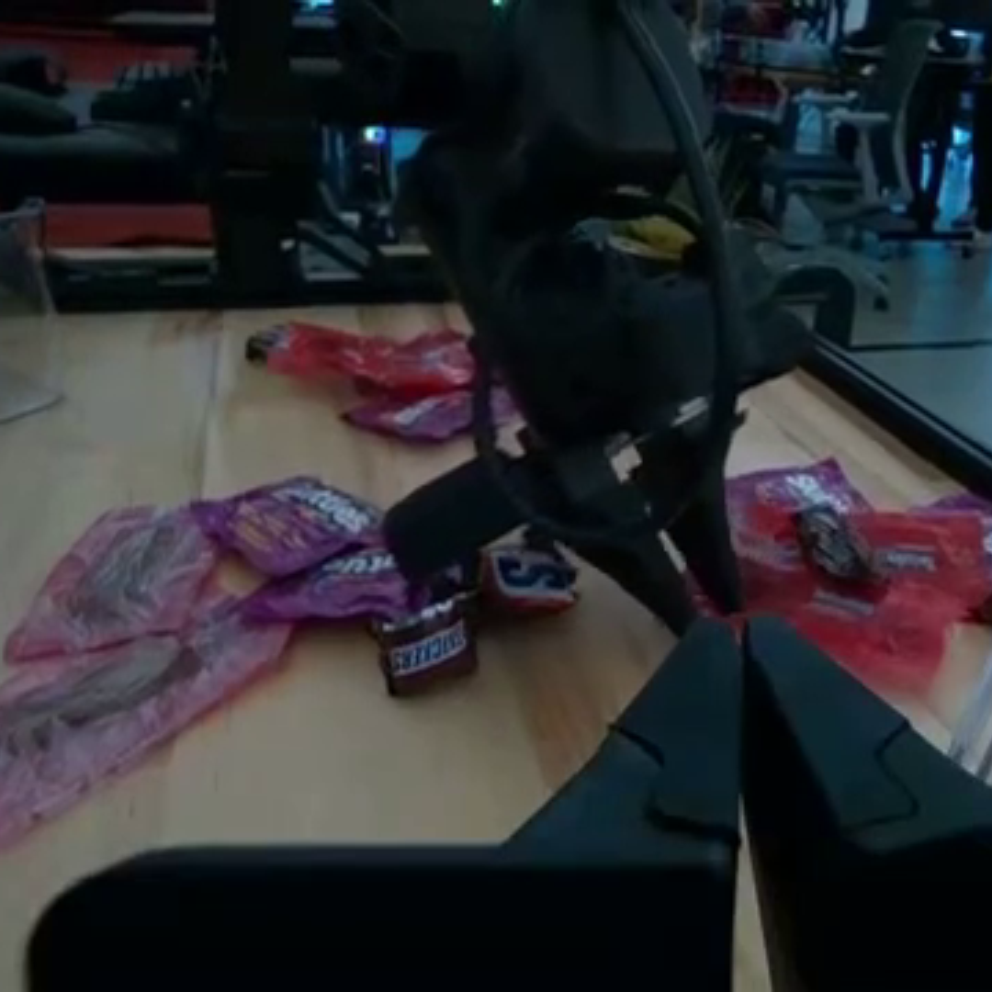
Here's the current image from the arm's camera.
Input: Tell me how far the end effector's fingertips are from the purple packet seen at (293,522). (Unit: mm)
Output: Approximately 311 mm.
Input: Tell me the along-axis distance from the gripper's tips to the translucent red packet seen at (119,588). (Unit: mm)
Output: Approximately 219 mm.
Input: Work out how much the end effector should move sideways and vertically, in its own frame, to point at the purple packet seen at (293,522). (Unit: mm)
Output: Left by 153 mm; down by 86 mm.
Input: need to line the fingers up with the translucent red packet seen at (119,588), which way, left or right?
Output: Left.
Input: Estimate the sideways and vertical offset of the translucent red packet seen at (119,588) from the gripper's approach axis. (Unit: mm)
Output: Left by 210 mm; down by 99 mm.
